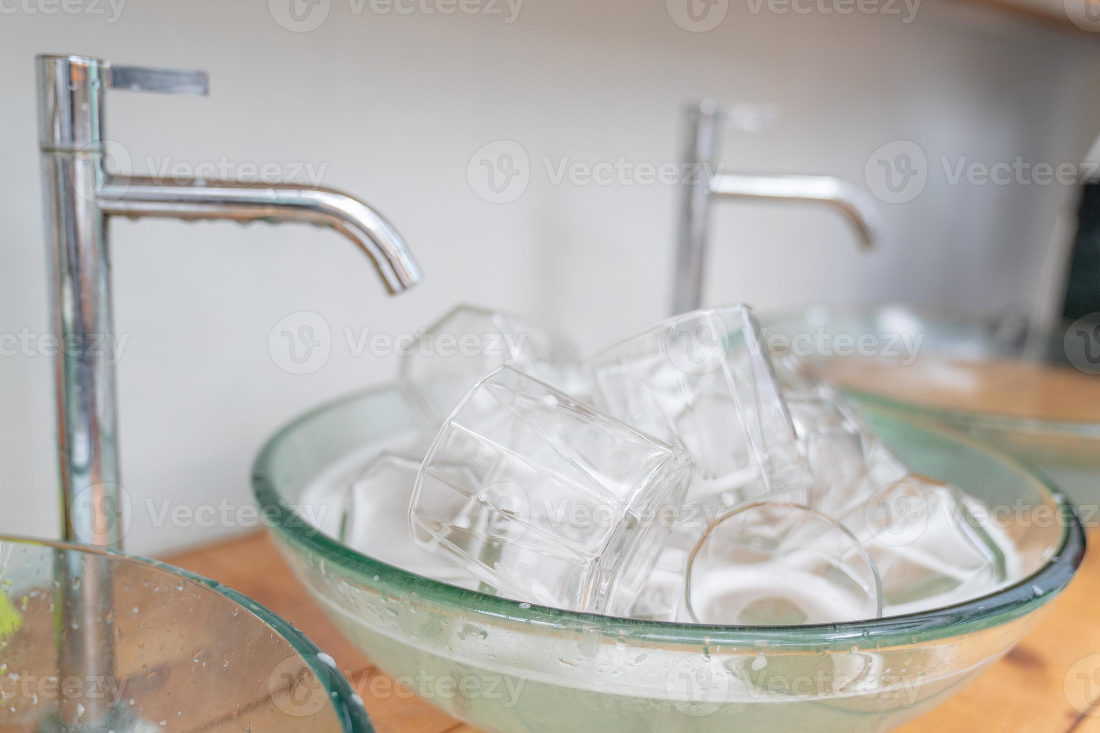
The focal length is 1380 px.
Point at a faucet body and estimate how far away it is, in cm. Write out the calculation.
Location: (90, 260)
Endpoints: (67, 537), (189, 73)
Size in pixels = sqrt((189 - 67)**2 + (537 - 73)**2) = 480 px
Real size ~ 20.9 cm
Depth = focal length * real size / size in pixels = 1380 * 20.9 / 480 = 60.1 cm
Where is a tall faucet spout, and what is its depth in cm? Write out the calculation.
Location: (268, 210)
Endpoints: (106, 179), (412, 254)
Size in pixels = sqrt((412 - 106)**2 + (254 - 179)**2) = 315 px
Real size ~ 13.7 cm
Depth = focal length * real size / size in pixels = 1380 * 13.7 / 315 = 60.0 cm
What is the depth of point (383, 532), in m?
0.662
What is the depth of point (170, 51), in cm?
72.6
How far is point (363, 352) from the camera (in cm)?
87.9
